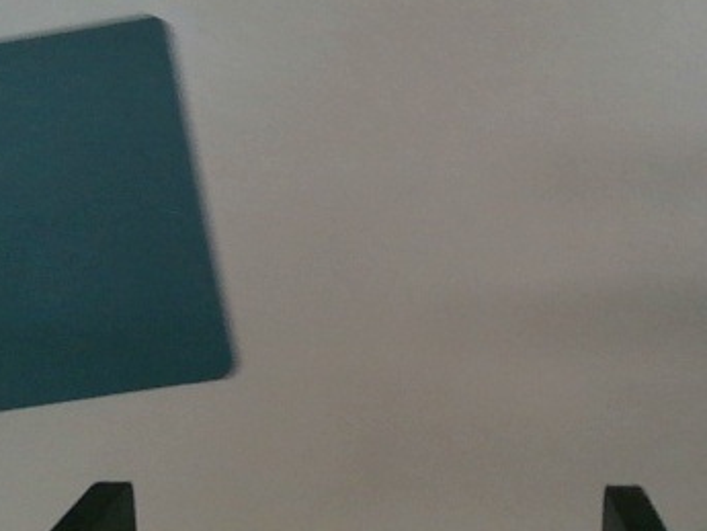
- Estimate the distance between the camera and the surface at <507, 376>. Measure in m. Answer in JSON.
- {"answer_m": 0.463}
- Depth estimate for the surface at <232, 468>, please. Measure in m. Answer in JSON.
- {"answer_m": 0.488}
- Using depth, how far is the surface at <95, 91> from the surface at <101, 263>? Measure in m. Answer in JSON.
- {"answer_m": 0.097}
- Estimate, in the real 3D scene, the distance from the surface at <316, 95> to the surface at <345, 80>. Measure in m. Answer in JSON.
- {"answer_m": 0.018}
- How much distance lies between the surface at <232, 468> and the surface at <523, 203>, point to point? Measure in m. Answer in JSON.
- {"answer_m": 0.233}
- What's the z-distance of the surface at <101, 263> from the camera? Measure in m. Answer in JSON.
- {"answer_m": 0.465}
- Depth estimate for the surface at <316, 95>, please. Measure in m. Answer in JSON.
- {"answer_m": 0.437}
